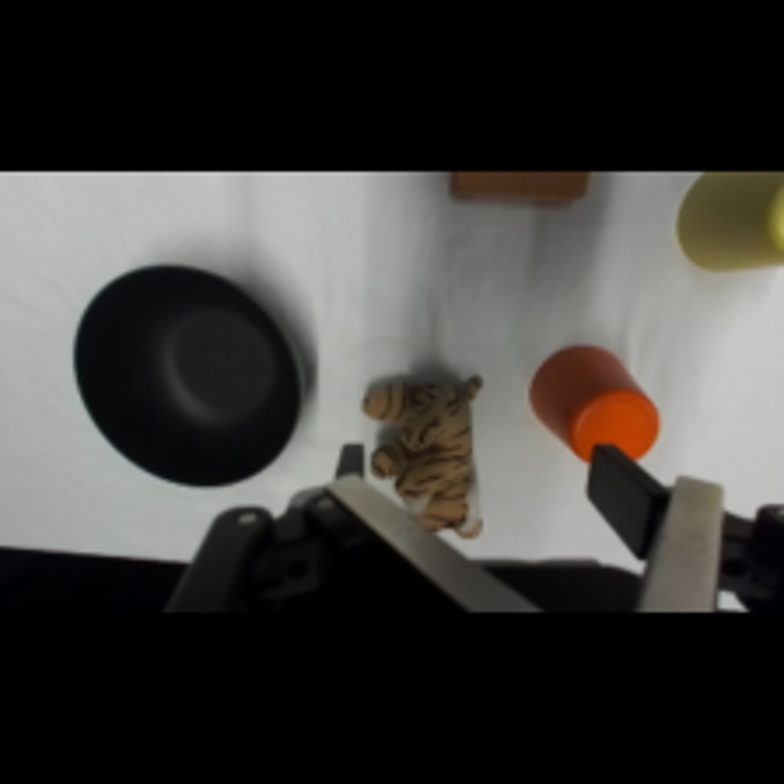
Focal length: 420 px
> Is the orange cup seen at [593, 404] more than 100 mm wide, edge to edge? Format: JSON
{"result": false}
> From the image, estimate how long the orange cup seen at [593, 404] really is. (Unit: millimeters) Roughly is fine. Format: JSON
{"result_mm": 91}
> Estimate depth: the yellow cup seen at [736, 218]. (Unit: millimeters) Roughly is fine. Format: JSON
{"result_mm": 255}
